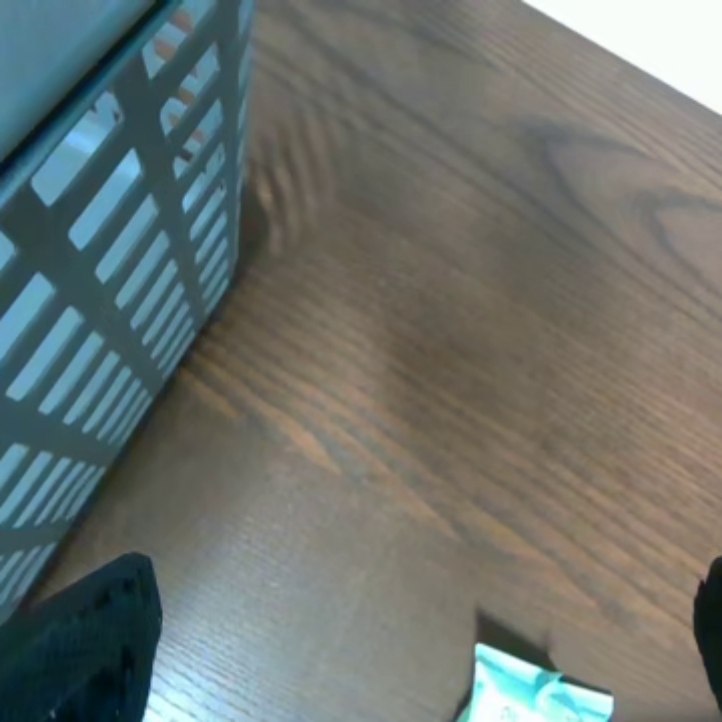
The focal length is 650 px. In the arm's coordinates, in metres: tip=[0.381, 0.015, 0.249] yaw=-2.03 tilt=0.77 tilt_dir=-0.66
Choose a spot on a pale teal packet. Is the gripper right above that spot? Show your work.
Pale teal packet: pixel (524, 692)
Spot straight below the gripper: (323, 568)
Offset right in the picture ≈ 0.098 m
Offset up in the picture ≈ -0.056 m
Picture right, in the arm's axes = (cos(yaw), sin(yaw)) = (cos(-2.03), sin(-2.03)) = (-0.443, -0.896)
Picture up, in the arm's axes = (-sin(yaw), cos(yaw)) = (0.896, -0.443)
Move = offset right × picture right + offset up × picture up = 0.098 × (-0.443, -0.896) + (-0.056) × (0.896, -0.443) = (-0.094, -0.063) m
Goal = tip + move = (0.381, 0.015) + (-0.094, -0.063) = (0.287, -0.048) m
Distance to move = √((-0.094)² + (-0.063)²) = 0.113 m
Lined up (within 0.02 m)? 0.113 ≥ 0.02, so no
